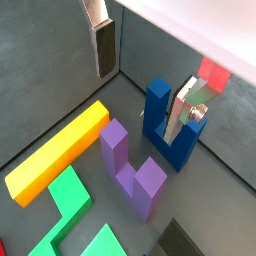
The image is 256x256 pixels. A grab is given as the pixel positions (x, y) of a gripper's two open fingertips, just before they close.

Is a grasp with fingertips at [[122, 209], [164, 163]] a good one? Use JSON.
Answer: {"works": true}

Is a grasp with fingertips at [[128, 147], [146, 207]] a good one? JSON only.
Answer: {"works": false, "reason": "too_narrow"}

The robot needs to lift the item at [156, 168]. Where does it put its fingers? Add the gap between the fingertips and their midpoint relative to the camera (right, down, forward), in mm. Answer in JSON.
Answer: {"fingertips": [[117, 198], [152, 153]], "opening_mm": 74, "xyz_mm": [17, 49, 227]}

